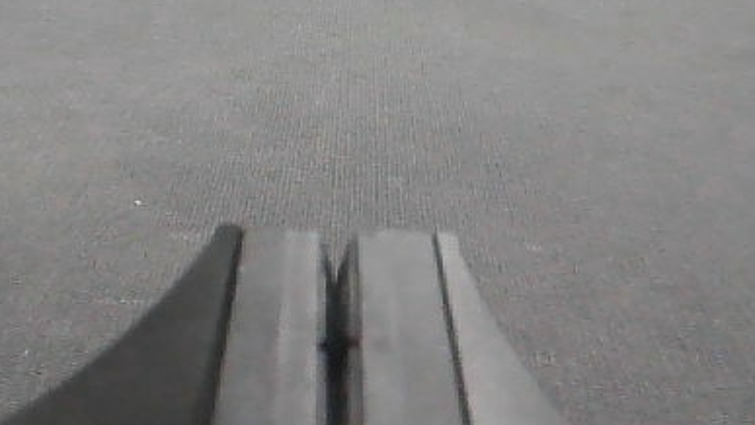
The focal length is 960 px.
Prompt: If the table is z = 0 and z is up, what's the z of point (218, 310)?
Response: It's 14.8 cm up.

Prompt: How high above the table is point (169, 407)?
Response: Its height is 15.2 cm.

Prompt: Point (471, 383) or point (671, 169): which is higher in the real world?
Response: Point (471, 383) is higher.

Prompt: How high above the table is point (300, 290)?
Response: It's 14.9 cm up.

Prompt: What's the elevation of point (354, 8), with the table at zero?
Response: It's 0.0 cm up.

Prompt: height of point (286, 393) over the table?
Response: It's 15.0 cm up.

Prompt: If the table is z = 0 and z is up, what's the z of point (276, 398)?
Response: It's 15.0 cm up.

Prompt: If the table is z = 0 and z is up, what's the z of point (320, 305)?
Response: Its height is 14.8 cm.

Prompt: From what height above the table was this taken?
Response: It's 20.9 cm up.

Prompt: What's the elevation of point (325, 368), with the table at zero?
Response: It's 14.8 cm up.

